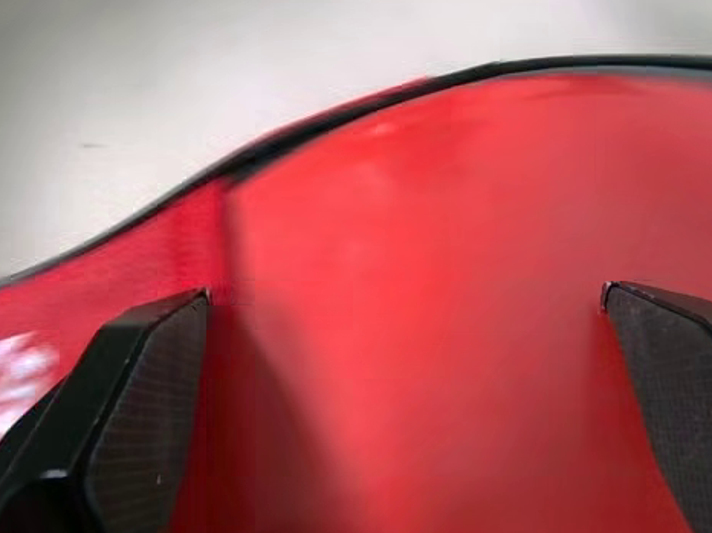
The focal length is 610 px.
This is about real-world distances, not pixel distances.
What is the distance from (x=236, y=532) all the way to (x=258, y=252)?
0.047 metres

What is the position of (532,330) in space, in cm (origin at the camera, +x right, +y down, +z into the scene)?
(3.0, 1.1, 10.3)

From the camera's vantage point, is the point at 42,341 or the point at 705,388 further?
the point at 42,341

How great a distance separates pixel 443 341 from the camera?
0.336 feet

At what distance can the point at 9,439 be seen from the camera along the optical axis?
0.204ft

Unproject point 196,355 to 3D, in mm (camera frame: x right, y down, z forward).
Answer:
(-25, 14, 95)

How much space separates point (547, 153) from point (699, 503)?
0.215 ft

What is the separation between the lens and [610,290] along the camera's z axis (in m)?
0.101

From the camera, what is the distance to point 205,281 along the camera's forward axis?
10.9 cm

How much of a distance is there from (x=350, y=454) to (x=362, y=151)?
0.189 ft

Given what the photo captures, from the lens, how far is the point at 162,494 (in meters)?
0.077

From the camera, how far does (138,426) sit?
70 millimetres

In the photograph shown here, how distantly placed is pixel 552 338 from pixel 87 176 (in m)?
0.128

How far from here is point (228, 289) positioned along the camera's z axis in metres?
0.108

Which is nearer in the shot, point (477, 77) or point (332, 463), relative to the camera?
point (332, 463)

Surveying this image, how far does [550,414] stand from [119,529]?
6.4 cm

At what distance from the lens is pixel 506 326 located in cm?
10.3

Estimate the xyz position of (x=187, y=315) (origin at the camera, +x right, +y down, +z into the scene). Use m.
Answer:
(-0.026, 0.007, 0.091)

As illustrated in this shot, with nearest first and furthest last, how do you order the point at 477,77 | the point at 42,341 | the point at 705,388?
the point at 705,388
the point at 42,341
the point at 477,77

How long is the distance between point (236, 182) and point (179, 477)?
57mm

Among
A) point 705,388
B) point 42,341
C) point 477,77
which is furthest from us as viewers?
point 477,77

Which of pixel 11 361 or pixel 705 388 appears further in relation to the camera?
pixel 11 361

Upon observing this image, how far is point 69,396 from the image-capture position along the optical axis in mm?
66
